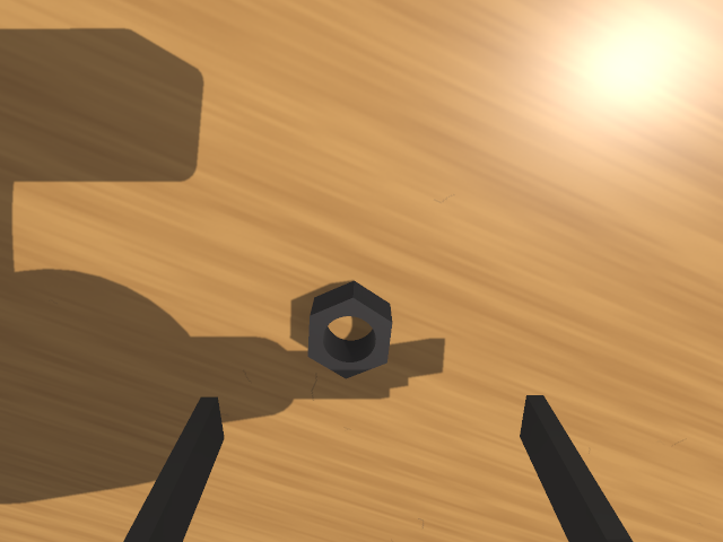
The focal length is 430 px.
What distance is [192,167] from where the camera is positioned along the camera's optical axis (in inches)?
3.81

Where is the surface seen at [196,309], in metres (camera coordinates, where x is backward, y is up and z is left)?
(-0.110, -0.010, 0.042)

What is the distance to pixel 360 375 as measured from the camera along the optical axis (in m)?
0.12

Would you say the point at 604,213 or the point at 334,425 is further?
the point at 334,425

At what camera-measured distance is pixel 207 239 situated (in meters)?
0.10

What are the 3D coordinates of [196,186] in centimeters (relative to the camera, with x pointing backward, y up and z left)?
(-9.8, 1.9, 3.8)

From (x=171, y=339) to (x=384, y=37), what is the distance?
8.9cm

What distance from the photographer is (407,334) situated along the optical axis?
113 millimetres

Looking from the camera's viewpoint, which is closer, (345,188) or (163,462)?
(345,188)

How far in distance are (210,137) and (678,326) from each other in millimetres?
124

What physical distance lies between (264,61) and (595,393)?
11.9cm

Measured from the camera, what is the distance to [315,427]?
124 mm

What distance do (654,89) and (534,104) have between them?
0.97 inches

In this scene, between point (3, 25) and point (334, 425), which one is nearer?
point (3, 25)

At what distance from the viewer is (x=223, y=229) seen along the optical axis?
0.335 feet

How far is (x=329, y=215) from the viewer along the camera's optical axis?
3.96 inches

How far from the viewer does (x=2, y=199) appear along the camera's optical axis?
0.10 m
